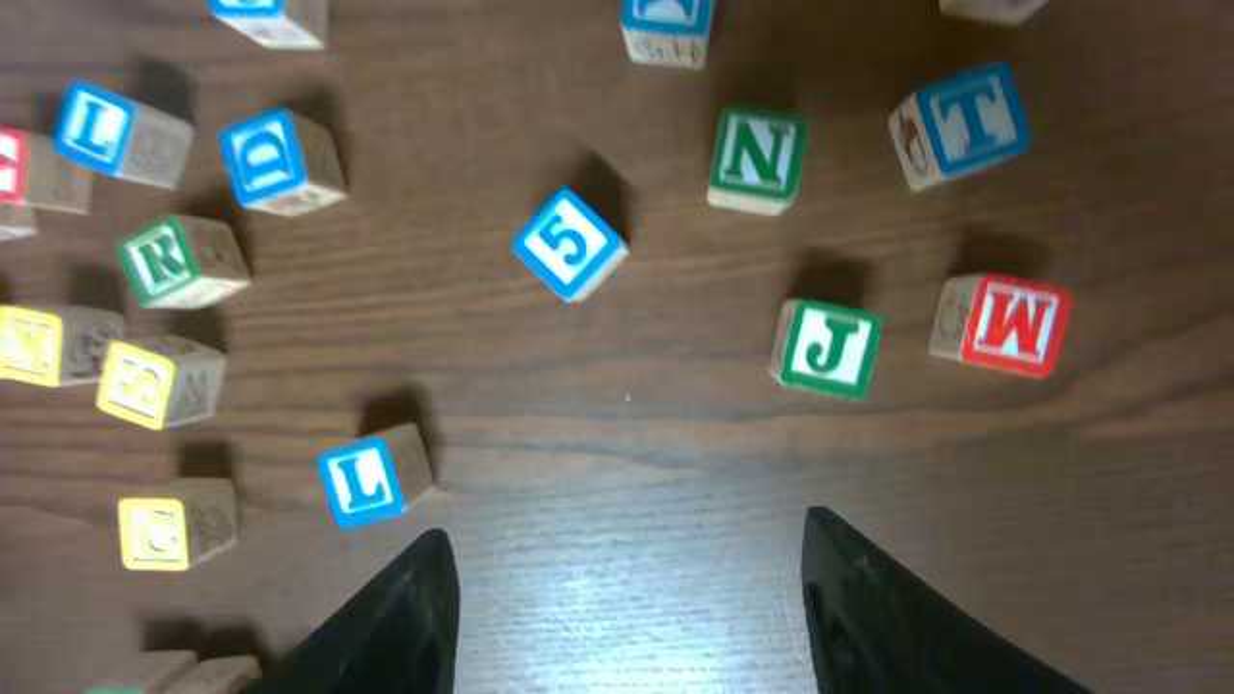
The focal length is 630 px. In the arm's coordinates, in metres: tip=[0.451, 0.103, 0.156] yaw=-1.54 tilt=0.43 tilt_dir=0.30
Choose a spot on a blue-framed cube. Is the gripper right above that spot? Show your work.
Blue-framed cube: pixel (571, 249)
Where the gripper would land: (662, 424)
Offset right in the picture ≈ -0.031 m
Offset up in the picture ≈ 0.067 m
Picture right, in the arm's axes = (cos(yaw), sin(yaw)) = (cos(-1.54), sin(-1.54)) = (0.031, -1.000)
Picture up, in the arm's axes = (-sin(yaw), cos(yaw)) = (1.000, 0.031)
Move = offset right * picture right + offset up * picture up = -0.031 * (0.031, -1.000) + 0.067 * (1.000, 0.031) = (0.066, 0.033) m
Goal = tip + move = (0.451, 0.103) + (0.066, 0.033) = (0.517, 0.136) m
Length of the move = sqrt(0.066^2 + 0.033^2) = 0.074 m
Lined up (within 0.02 m)? 0.074 >= 0.02, so no
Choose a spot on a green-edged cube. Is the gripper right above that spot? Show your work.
Green-edged cube: pixel (760, 137)
Where the gripper would land: (662, 424)
Offset right in the picture ≈ 0.035 m
Offset up in the picture ≈ 0.105 m
Picture right, in the arm's axes = (cos(yaw), sin(yaw)) = (cos(-1.54), sin(-1.54)) = (0.031, -1.000)
Picture up, in the arm's axes = (-sin(yaw), cos(yaw)) = (1.000, 0.031)
Move = offset right * picture right + offset up * picture up = 0.035 * (0.031, -1.000) + 0.105 * (1.000, 0.031) = (0.106, -0.032) m
Goal = tip + move = (0.451, 0.103) + (0.106, -0.032) = (0.557, 0.071) m
Length of the move = sqrt(0.106^2 + (-0.032)^2) = 0.111 m
Lined up (within 0.02 m)? 0.111 >= 0.02, so no
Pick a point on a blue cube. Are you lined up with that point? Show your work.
Blue cube: pixel (658, 35)
Where the gripper would land: (662, 424)
Offset right in the picture ≈ -0.001 m
Offset up in the picture ≈ 0.142 m
Picture right, in the arm's axes = (cos(yaw), sin(yaw)) = (cos(-1.54), sin(-1.54)) = (0.031, -1.000)
Picture up, in the arm's axes = (-sin(yaw), cos(yaw)) = (1.000, 0.031)
Move = offset right * picture right + offset up * picture up = -0.001 * (0.031, -1.000) + 0.142 * (1.000, 0.031) = (0.142, 0.005) m
Goal = tip + move = (0.451, 0.103) + (0.142, 0.005) = (0.593, 0.108) m
Length of the move = sqrt(0.142^2 + 0.005^2) = 0.142 m
Lined up (within 0.02 m)? 0.142 >= 0.02, so no
